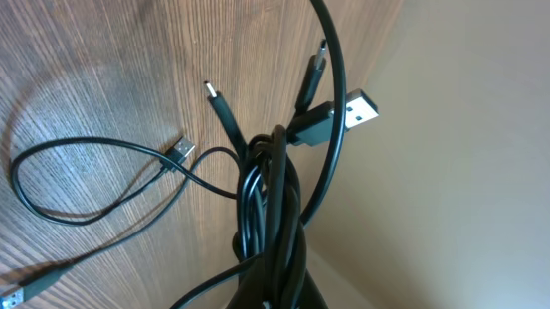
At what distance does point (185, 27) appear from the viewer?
7.77 inches

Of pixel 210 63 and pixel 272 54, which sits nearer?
pixel 210 63

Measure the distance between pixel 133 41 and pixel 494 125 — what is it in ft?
1.672

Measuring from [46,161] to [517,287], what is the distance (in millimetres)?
789

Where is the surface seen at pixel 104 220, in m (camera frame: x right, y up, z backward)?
(-0.134, -0.052, -0.255)

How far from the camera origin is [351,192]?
2.604 feet

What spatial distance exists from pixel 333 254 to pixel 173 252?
0.725m

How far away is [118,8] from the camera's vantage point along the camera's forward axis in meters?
0.159

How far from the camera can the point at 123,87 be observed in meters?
0.191

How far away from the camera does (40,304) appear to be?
0.260 metres

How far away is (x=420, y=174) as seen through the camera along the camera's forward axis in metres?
0.623

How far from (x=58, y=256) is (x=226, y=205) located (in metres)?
0.220

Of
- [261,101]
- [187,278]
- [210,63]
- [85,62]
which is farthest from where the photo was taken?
[187,278]

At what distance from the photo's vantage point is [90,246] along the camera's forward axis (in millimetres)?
262

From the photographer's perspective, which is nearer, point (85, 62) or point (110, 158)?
point (85, 62)

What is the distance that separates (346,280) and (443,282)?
14.27 inches

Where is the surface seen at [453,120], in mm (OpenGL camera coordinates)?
(291, 55, -520)

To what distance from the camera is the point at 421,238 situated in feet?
2.362

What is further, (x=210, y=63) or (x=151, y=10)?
(x=210, y=63)

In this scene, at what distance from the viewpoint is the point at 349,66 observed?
459 mm

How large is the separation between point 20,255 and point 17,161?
0.270 feet

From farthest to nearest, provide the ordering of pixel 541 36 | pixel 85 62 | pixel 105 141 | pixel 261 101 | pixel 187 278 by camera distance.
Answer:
pixel 187 278, pixel 541 36, pixel 261 101, pixel 105 141, pixel 85 62

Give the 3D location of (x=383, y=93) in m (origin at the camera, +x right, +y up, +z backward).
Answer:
(0.196, 0.109, -0.581)
